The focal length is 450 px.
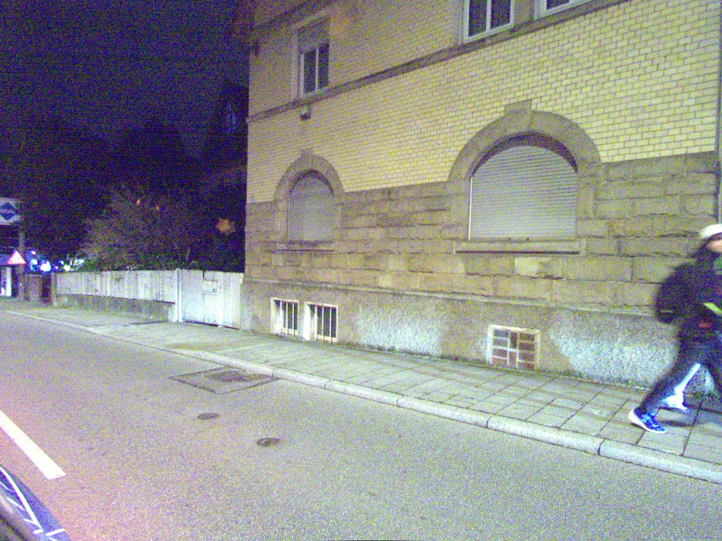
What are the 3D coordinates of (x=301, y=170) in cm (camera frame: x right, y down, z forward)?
(-127, -207, 966)

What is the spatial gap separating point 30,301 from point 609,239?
29394 mm

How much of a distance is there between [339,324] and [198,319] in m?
5.79

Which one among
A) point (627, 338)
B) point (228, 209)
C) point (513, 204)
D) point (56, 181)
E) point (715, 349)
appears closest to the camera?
point (715, 349)

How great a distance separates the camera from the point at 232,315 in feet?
38.0

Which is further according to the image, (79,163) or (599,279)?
(79,163)

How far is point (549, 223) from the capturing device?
6.22 metres

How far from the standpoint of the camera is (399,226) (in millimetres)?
7805

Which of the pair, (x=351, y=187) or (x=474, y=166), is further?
(x=351, y=187)

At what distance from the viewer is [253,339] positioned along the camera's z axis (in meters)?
9.92

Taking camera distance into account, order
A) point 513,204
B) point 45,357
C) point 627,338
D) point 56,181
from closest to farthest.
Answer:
point 627,338 < point 513,204 < point 45,357 < point 56,181

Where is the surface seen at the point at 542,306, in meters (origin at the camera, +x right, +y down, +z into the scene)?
(2.46, 0.48, 6.04)

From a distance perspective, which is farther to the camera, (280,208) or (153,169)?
(153,169)

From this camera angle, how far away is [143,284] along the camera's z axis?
15058 millimetres

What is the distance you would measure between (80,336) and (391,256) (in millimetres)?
8672

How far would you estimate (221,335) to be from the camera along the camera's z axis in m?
10.9

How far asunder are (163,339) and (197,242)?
8609mm

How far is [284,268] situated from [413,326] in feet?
12.1

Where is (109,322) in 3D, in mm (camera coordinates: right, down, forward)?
(-7673, 1552, 14014)

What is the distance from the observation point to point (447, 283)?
713 cm

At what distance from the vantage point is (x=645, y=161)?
5251mm

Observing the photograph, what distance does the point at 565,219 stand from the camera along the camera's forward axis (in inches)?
241

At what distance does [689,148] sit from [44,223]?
34.2 m
